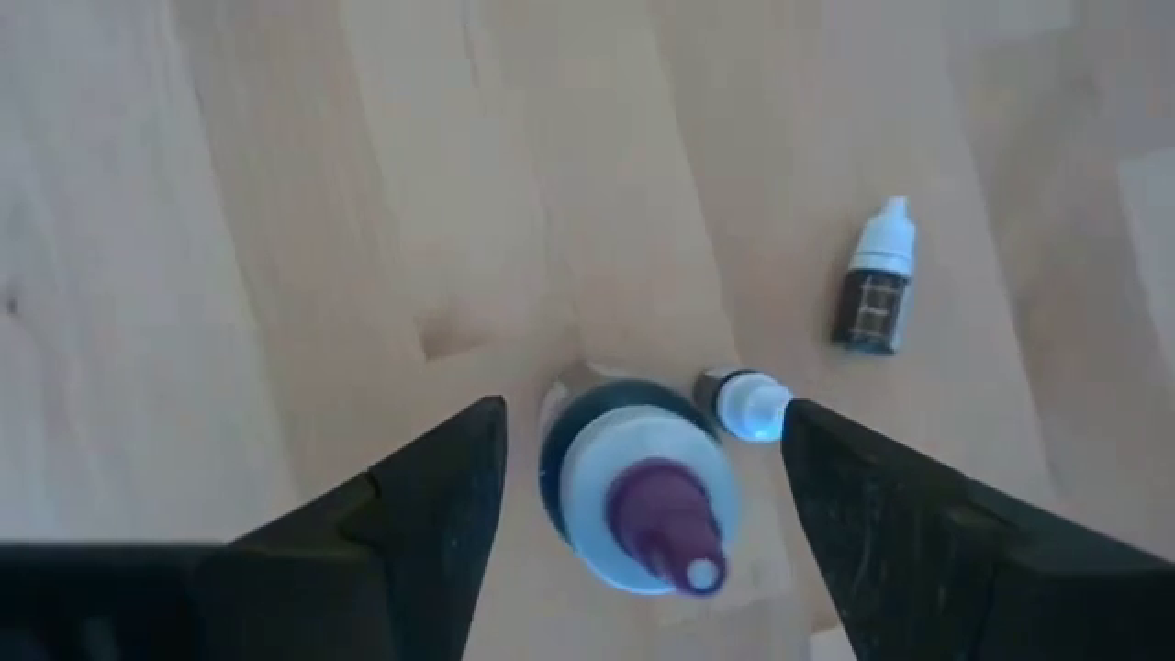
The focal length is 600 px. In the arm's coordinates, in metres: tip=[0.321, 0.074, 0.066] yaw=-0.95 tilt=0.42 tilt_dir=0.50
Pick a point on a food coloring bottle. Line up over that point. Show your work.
Food coloring bottle: at (632, 487)
Where the gripper would land: (642, 428)
Offset right in the image ≈ -0.004 m
Offset up in the image ≈ -0.007 m
Image right, in the arm's axes = (cos(yaw), sin(yaw)) = (cos(-0.95), sin(-0.95)) = (0.582, -0.813)
Image up, in the arm's axes = (-sin(yaw), cos(yaw)) = (0.813, 0.582)
Move = offset right × image right + offset up × image up = -0.004 × (0.582, -0.813) + (-0.007) × (0.813, 0.582) = (-0.008, -0.001) m
New position = tip + move = (0.321, 0.074) + (-0.008, -0.001) = (0.313, 0.073) m
Distance to move = √((-0.008)² + (-0.001)²) = 0.008 m
Already lined up (within 0.02 m)? 0.008 < 0.02, so yes
